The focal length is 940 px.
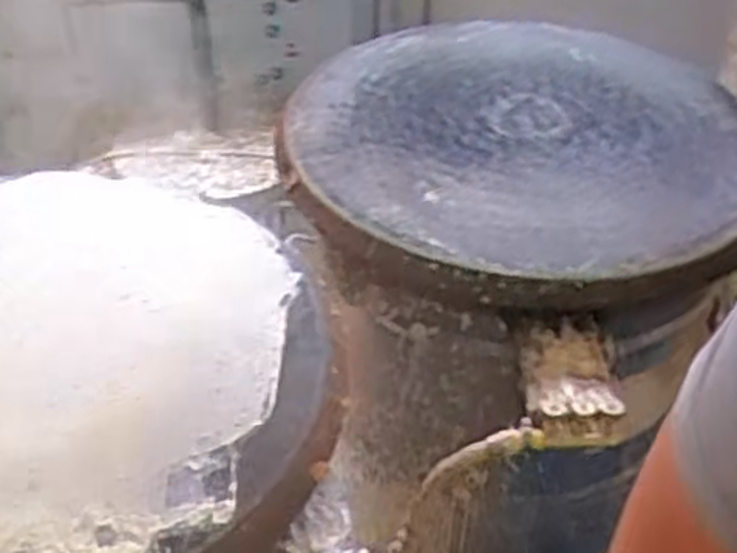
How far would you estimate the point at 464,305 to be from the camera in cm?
108.1

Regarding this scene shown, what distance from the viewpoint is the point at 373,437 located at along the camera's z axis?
138.2 cm

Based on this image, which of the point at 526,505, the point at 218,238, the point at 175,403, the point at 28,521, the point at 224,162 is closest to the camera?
the point at 28,521

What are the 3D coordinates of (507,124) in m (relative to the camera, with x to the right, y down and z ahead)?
(0.186, -0.204, 1.268)

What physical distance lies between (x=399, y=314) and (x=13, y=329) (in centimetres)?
47.3

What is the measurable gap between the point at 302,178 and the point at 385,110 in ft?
0.616

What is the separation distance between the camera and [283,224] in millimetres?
1959

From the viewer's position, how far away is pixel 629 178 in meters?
1.177

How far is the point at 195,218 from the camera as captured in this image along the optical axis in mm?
1072

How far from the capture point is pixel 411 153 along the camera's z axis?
1226mm

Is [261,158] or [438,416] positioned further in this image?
[261,158]

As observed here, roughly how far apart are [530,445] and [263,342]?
0.991 feet

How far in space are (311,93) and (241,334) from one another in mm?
477

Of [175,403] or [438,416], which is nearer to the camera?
[175,403]

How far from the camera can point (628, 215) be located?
112.2 centimetres

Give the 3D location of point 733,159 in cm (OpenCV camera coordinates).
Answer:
(46.9, -15.0, 121.4)

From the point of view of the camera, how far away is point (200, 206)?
109.6 cm

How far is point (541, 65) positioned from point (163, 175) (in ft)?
2.622

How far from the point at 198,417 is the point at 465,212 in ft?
1.413

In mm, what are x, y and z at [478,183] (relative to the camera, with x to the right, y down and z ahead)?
(135, -115, 1167)

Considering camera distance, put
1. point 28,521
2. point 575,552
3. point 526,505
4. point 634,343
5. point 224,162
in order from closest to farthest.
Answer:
point 28,521, point 634,343, point 526,505, point 575,552, point 224,162

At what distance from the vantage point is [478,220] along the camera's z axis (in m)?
1.110

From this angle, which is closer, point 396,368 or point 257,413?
point 257,413
